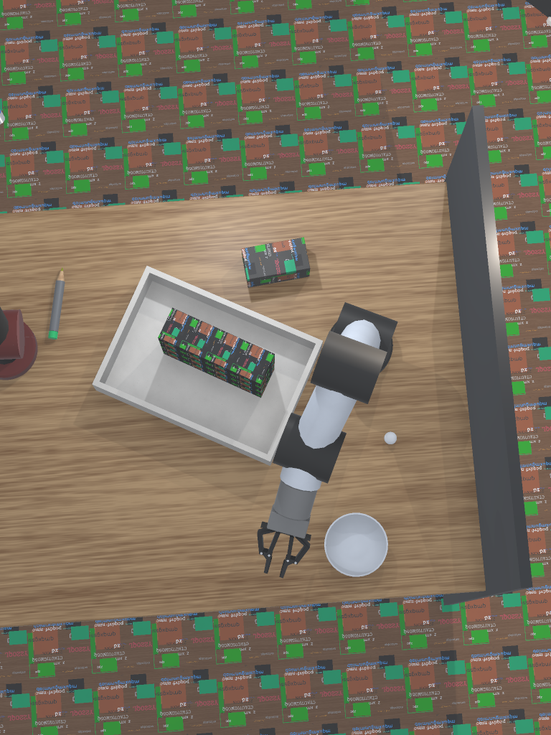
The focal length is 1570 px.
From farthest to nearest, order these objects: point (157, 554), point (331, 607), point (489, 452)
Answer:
1. point (331, 607)
2. point (157, 554)
3. point (489, 452)

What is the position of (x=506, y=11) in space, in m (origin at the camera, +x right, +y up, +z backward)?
(0.605, 0.929, -4.096)

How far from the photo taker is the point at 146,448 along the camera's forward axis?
3.117m

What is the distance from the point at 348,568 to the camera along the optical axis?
10.053 ft

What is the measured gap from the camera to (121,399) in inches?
121.95

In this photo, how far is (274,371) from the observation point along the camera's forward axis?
314.2 cm

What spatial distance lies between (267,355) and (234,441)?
19.2cm

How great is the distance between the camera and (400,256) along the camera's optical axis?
10.454ft

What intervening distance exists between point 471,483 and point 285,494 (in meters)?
0.425

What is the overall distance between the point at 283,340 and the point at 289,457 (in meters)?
0.366

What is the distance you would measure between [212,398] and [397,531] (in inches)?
17.79

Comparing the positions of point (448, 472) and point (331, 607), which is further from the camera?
point (331, 607)

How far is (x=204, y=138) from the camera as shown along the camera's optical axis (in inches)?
158.81

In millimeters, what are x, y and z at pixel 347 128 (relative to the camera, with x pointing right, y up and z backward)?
(186, 615, -4039)

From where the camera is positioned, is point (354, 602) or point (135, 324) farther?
point (354, 602)

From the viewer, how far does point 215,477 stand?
10.195 feet

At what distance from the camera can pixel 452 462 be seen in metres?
3.114
